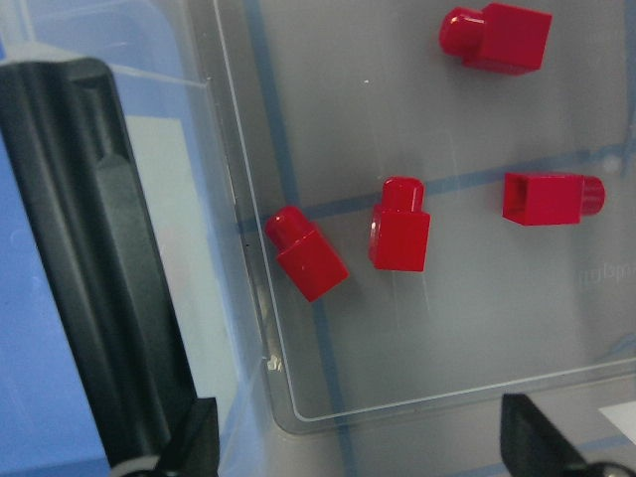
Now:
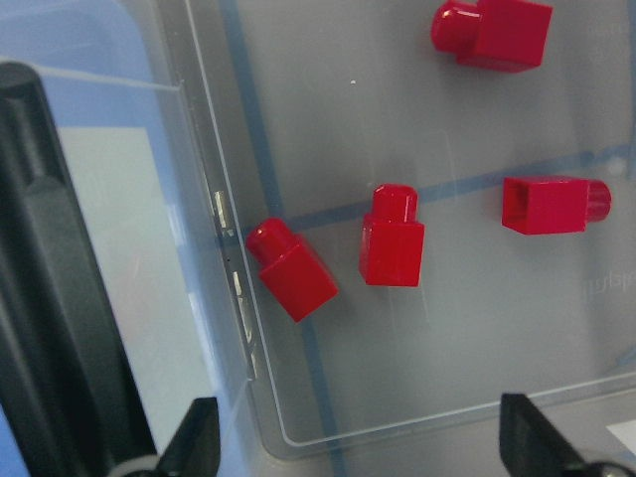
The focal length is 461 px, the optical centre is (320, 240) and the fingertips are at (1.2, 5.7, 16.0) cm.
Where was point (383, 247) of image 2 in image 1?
[391, 234]
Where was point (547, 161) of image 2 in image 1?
[546, 158]
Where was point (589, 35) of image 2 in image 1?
[588, 41]
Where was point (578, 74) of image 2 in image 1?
[577, 77]
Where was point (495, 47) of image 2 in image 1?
[498, 50]
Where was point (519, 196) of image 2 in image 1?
[518, 190]
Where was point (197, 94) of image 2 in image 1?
[222, 91]
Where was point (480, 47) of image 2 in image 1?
[484, 51]
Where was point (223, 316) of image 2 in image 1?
[241, 295]
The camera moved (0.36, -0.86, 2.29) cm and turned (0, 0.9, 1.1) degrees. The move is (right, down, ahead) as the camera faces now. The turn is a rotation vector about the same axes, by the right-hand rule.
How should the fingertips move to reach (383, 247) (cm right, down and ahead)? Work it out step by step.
Same point in image 1: (391, 234)
Lens distortion: small
Corrected for the turn = (391, 234) rotated by (0, -0.9, -1.1) degrees = (383, 233)
Disparity in y = 233 - 247 = -14 px
Pixels from centre = 233 - 240 = -7 px
Depth = (focal length · move down - pixels from centre · move ahead) / disparity = (461 · (-0.86) - (-7) · 2.29) / (-14) = (-396.46 - (-16.03)) / (-14) = -380.43 / (-14) = 27.2 cm
Right of the camera = (x - centre x) · depth / focal length = (383 - 320) · 27.2 / 461 = 3.7 cm
Down from the camera = (y - centre y) · depth / focal length = (247 - 240) · 27.2 / 461 = 0.4 cm
From the fingertips = (right, down, depth) - fingertips = (3.7, 0.4, 27.2) - (1.2, 5.7, 16.0) = (2.5, -5.3, 11.2) cm
If I closed now, would that point be between the fingertips? no
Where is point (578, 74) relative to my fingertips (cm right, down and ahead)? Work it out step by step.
Same point in image 1: (577, 77)
Lens distortion: small
Corrected for the turn = (577, 77) rotated by (0, -0.9, -1.1) degrees = (564, 74)
Disparity in x = 564 - 578 = -14 px
Pixels from centre = 564 - 320 = 244 px
Depth = (focal length · move right - pixels from centre · move ahead) / disparity = (461 · 0.36 - 244 · 2.29) / (-14) = (165.96 - 558.76) / (-14) = -392.8 / (-14) = 28.1 cm
Right of the camera = (x - centre x) · depth / focal length = (578 - 320) · 28.1 / 461 = 15.7 cm
Down from the camera = (y - centre y) · depth / focal length = (74 - 240) · 28.1 / 461 = -10.1 cm
From the fingertips = (right, down, depth) - fingertips = (15.7, -10.1, 28.1) - (1.2, 5.7, 16.0) = (14.5, -15.8, 12.1) cm
If I closed now, would that point be between the fingertips? no
